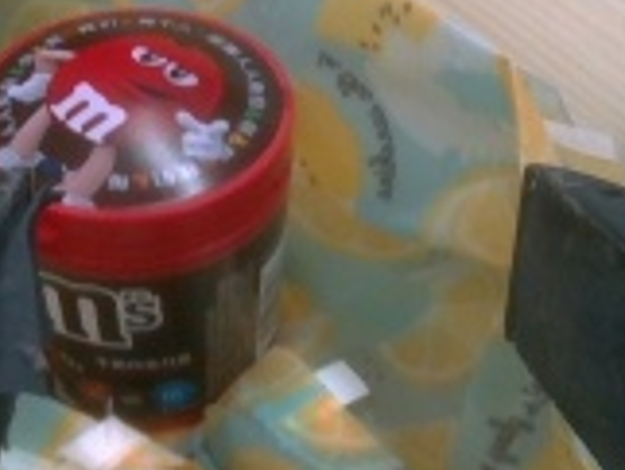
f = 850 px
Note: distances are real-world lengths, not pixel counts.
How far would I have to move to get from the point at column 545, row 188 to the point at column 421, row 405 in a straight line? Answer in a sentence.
As the crow flies, the point at column 545, row 188 to the point at column 421, row 405 is 0.095 meters.
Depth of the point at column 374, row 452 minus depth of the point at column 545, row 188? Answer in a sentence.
The depth gap between the point at column 545, row 188 and the farther point at column 374, row 452 is 0.072 meters.
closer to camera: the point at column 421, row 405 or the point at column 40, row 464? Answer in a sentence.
In this photo, of the point at column 421, row 405 and the point at column 40, row 464, the one closer to the camera is the point at column 40, row 464.
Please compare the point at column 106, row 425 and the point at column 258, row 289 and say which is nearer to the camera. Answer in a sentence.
Between the point at column 106, row 425 and the point at column 258, row 289, the one closer to the camera is the point at column 106, row 425.
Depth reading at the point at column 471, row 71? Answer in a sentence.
The camera is separated from the point at column 471, row 71 by 0.152 meters.
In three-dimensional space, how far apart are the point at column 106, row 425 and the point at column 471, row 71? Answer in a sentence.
Going straight from the point at column 106, row 425 to the point at column 471, row 71 covers 0.090 meters.
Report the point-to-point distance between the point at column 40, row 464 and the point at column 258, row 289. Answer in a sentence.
The Euclidean distance from the point at column 40, row 464 to the point at column 258, row 289 measures 0.059 meters.
